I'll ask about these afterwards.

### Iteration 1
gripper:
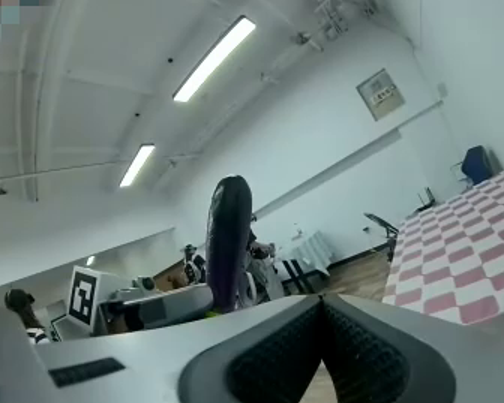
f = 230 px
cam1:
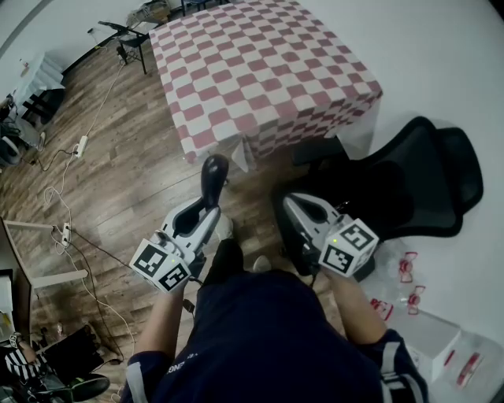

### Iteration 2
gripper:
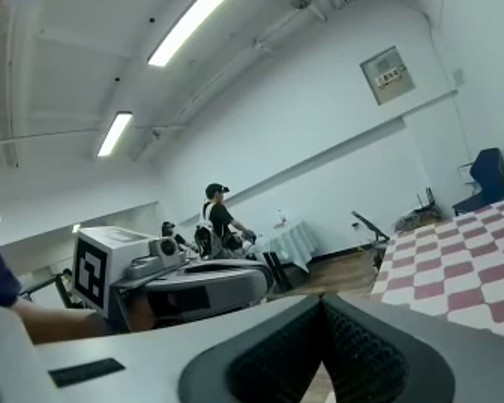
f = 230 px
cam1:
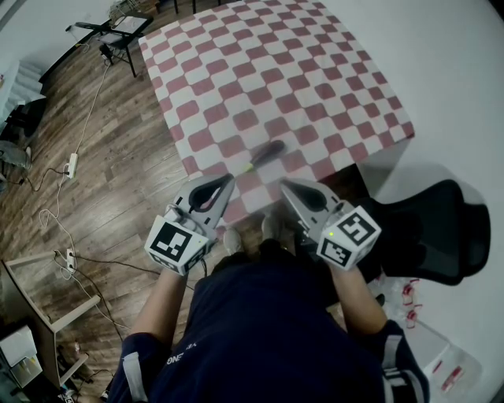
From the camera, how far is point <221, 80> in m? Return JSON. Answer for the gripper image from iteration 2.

{"answer_m": 3.19}

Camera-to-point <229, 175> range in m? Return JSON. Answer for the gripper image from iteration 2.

{"answer_m": 3.78}

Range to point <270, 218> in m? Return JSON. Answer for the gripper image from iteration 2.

{"answer_m": 3.51}

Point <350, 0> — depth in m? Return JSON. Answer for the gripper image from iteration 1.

{"answer_m": 1.99}

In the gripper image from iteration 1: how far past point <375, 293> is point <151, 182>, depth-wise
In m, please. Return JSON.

{"answer_m": 3.31}

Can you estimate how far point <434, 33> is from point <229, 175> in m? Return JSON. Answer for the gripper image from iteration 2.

{"answer_m": 3.42}

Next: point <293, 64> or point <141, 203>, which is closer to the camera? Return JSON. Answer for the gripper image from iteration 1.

{"answer": "point <293, 64>"}

